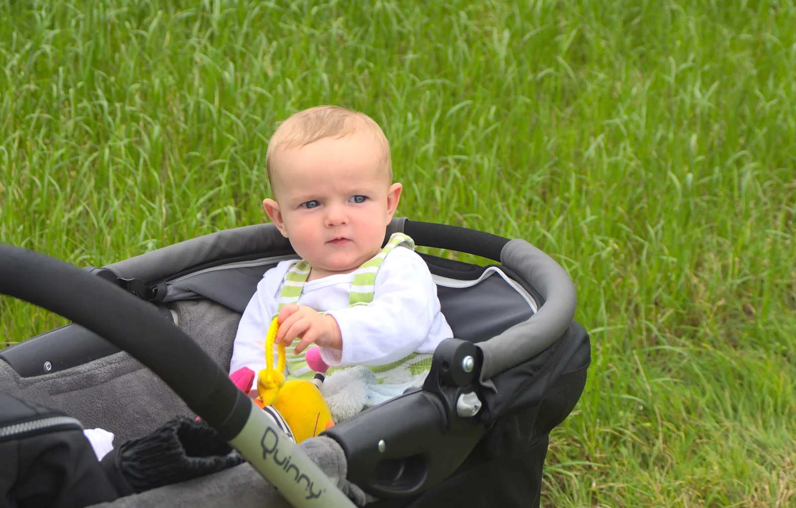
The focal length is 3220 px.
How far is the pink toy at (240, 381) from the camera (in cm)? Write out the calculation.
Edge pixels: (230, 374), (250, 390)
Physical size ≈ 2.3 cm
Apparent size = √((250 − 230)² + (390 − 374)²) = 26 px
Depth = focal length × physical size ÷ apparent size = 3220 × 2.3 ÷ 26 = 284.8 cm
